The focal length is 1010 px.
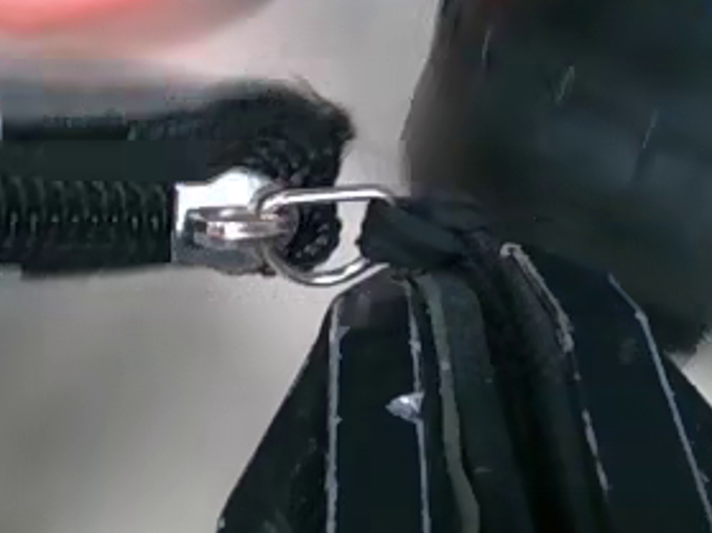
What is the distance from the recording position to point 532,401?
0.069m

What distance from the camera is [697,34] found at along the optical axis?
0.766 ft

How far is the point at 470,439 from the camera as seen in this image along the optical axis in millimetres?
67

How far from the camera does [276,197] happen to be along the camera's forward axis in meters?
0.103

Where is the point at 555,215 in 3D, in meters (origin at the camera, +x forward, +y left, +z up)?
(0.274, -0.054, 0.014)

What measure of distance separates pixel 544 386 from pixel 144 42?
301 millimetres

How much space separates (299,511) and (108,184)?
0.044 m

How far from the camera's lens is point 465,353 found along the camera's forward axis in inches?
2.88

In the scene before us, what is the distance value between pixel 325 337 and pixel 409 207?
0.076 feet

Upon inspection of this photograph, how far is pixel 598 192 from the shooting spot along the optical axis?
0.873 ft

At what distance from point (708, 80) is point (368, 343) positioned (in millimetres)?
192

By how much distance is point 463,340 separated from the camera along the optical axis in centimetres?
7.4

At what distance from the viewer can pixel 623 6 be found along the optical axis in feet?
0.771

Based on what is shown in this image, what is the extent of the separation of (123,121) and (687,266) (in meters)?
0.209

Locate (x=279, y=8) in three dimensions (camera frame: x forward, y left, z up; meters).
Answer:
(0.389, 0.030, 0.101)

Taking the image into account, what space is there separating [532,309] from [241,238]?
43 millimetres

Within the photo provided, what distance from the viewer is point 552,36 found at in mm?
250

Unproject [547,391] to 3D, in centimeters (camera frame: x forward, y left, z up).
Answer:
(6.8, -1.3, -0.8)
